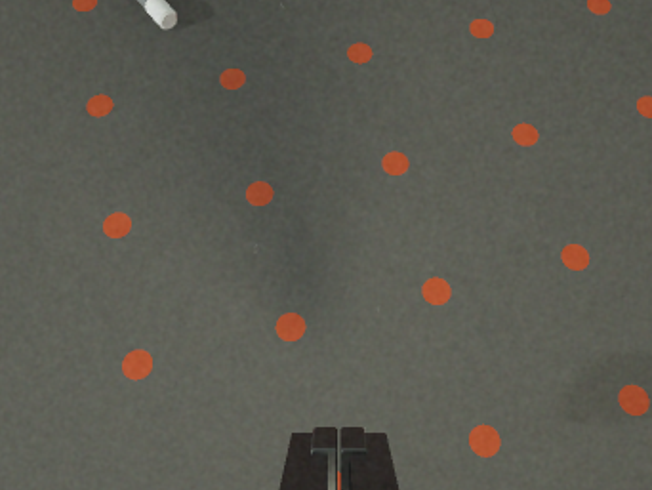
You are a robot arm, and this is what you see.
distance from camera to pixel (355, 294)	8.2 inches
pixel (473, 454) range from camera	7.3 inches
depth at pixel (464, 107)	9.4 inches
